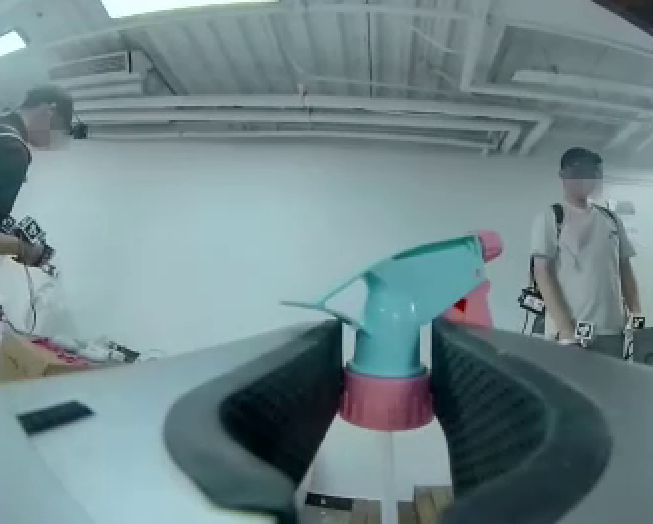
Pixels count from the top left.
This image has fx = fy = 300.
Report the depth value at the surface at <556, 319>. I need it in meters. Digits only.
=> 1.026
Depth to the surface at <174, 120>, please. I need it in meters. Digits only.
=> 2.505
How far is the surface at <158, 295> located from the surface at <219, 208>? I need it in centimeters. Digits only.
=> 81.2
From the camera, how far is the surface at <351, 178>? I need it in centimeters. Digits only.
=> 218.2
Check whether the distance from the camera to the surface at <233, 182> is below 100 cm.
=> nope
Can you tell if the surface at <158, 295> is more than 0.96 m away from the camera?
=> yep
